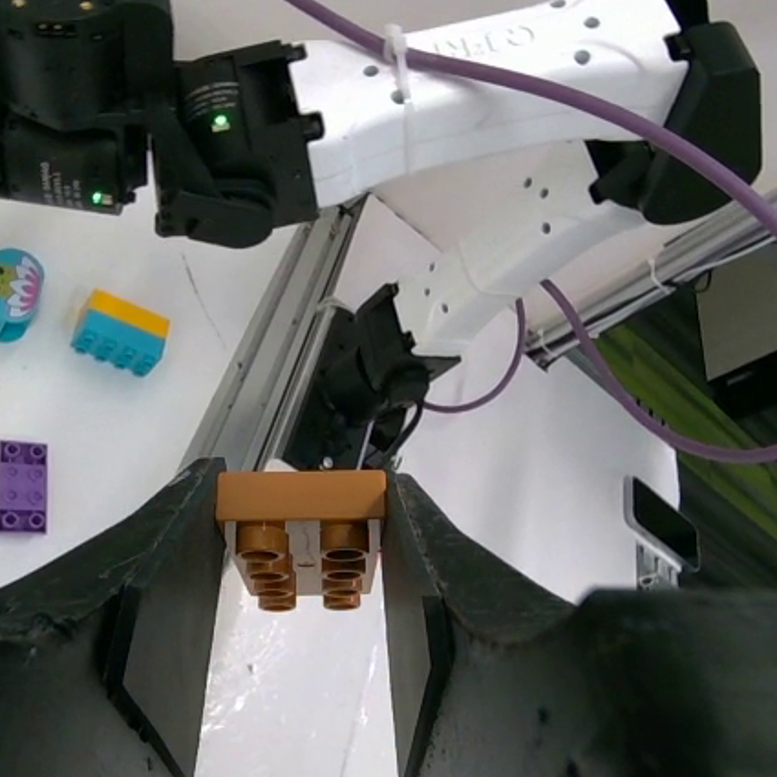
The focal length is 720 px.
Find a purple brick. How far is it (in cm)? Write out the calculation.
Position in the image: (21, 485)
Edge pixels: (20, 441), (20, 532)
Span in pixels = 532 - 441 = 91 px
True span: about 6.0 cm
Depth = focal length * true span / span in pixels = 720 * 6.0 / 91 = 47.5 cm
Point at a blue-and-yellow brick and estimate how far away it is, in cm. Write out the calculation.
Position in the image: (121, 331)
Edge pixels: (78, 316), (163, 350)
Span in pixels = sqrt((163 - 78)^2 + (350 - 316)^2) = 92 px
True span: about 6.7 cm
Depth = focal length * true span / span in pixels = 720 * 6.7 / 92 = 52.4 cm
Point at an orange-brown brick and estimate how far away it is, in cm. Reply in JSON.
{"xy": [300, 500], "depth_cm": 13.3}
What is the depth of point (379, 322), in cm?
58.7
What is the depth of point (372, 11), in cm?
70.2
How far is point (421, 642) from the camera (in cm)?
8.7
